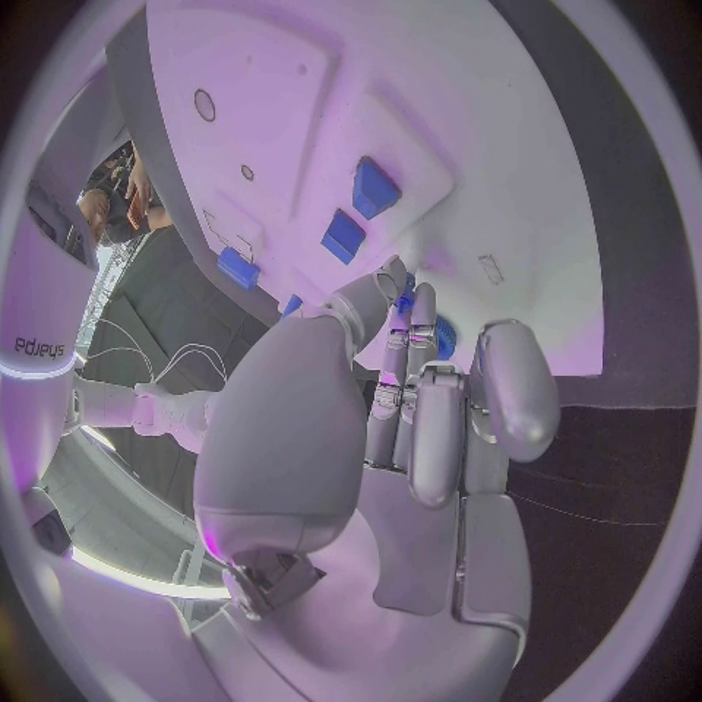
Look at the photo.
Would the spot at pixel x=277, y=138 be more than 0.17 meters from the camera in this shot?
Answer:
no
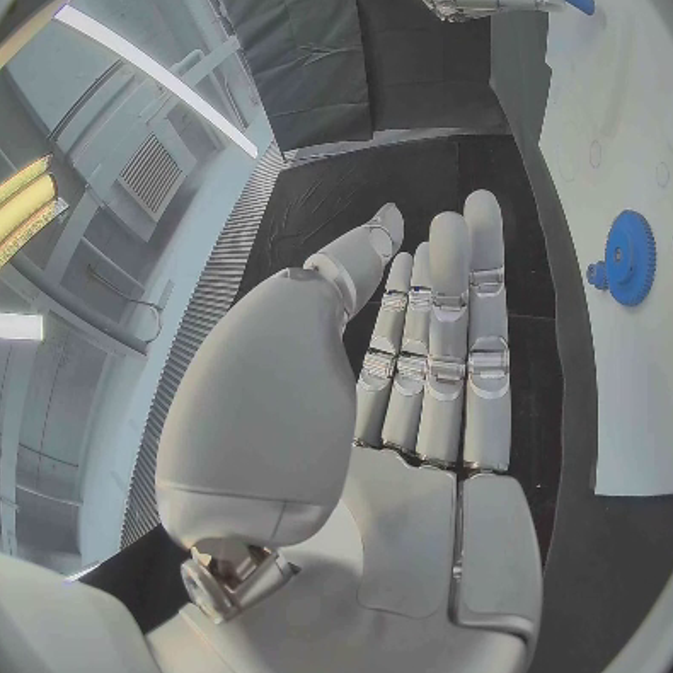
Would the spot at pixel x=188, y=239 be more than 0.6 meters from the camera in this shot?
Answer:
yes
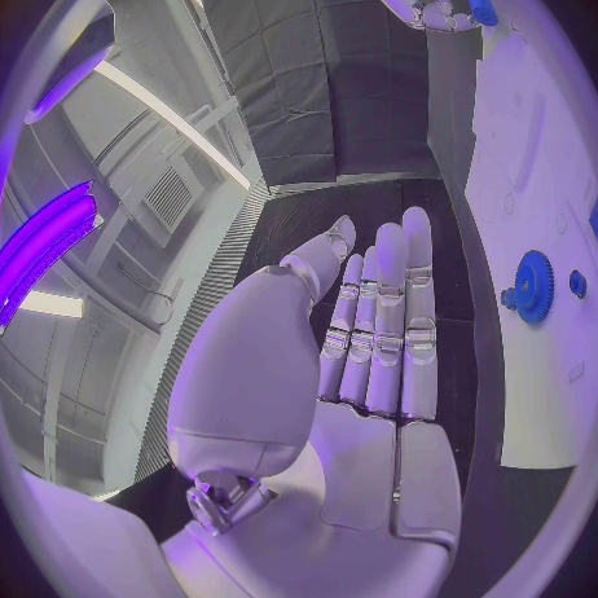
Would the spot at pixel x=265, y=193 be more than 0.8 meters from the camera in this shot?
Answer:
yes
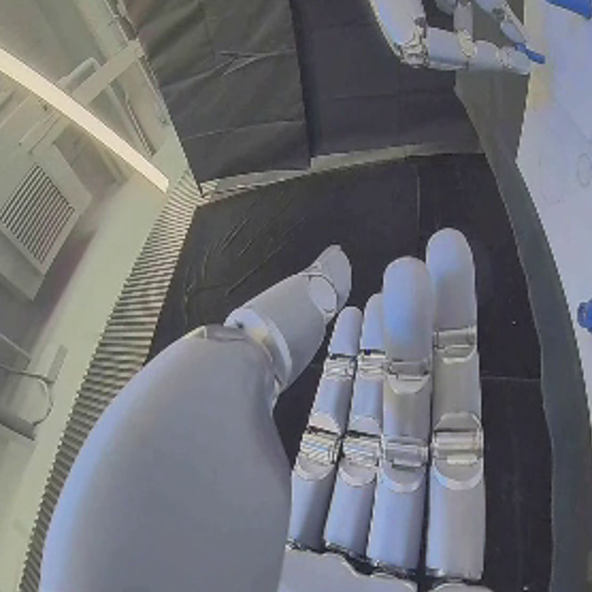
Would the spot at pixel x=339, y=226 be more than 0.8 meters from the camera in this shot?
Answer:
yes
